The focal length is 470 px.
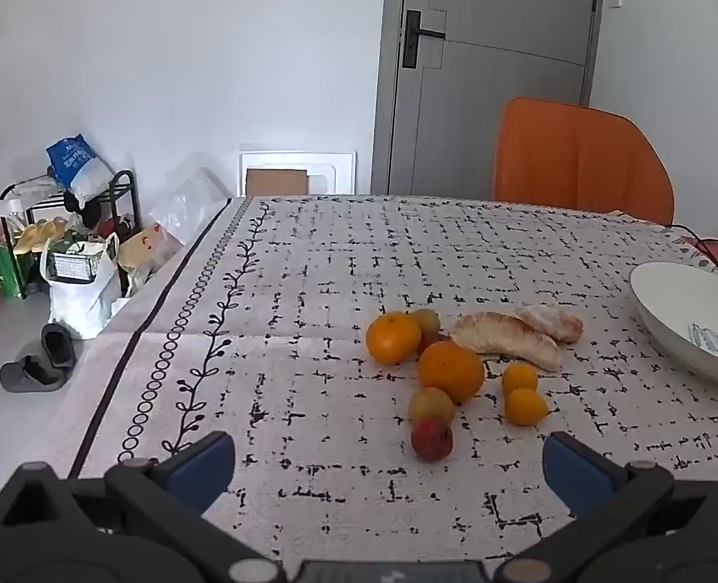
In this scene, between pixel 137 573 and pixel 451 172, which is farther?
pixel 451 172

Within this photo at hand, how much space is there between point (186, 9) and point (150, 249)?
952 millimetres

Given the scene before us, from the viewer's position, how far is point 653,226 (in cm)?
64.9

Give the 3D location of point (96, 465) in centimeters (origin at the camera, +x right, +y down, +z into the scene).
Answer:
(-15.5, 9.7, 22.7)

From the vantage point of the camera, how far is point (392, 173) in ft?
6.033

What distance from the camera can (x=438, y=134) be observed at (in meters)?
1.766

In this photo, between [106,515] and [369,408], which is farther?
[369,408]

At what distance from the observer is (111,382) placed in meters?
0.288

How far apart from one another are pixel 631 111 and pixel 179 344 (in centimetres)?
169.6

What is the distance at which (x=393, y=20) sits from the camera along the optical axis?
1.541 m

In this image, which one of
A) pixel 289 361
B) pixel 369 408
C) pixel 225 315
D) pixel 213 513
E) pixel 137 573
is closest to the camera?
pixel 137 573

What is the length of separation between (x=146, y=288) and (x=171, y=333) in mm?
93

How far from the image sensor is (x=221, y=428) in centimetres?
26.1

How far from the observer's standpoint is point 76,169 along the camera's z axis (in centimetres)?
155.0

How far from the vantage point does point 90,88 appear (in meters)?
1.577

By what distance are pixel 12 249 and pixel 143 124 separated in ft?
2.683

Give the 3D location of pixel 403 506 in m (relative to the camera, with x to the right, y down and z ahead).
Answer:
(0.022, 0.109, 0.220)

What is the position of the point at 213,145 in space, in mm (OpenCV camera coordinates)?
(-589, -590, 1754)

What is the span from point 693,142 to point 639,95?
0.347 metres

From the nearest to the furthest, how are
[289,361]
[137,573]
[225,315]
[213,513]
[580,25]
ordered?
[137,573], [213,513], [289,361], [225,315], [580,25]

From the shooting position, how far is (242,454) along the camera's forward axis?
24.2 centimetres

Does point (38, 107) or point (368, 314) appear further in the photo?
point (38, 107)

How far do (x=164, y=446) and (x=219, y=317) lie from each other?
0.137 m
